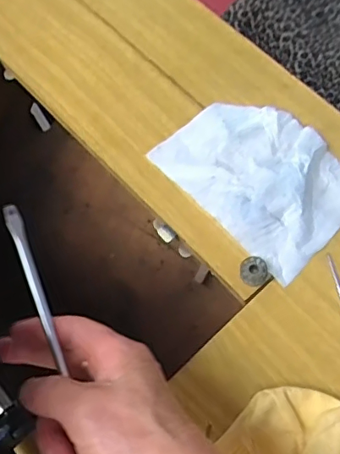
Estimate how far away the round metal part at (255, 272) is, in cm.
41.8
